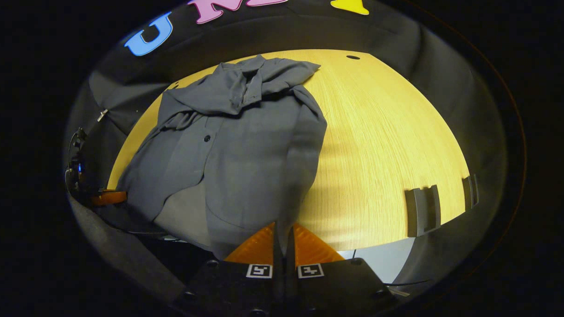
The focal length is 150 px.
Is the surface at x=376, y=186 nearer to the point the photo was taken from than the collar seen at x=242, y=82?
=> yes
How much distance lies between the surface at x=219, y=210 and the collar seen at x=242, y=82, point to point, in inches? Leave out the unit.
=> 10.7
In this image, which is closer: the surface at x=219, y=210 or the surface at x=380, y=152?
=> surface at x=219, y=210
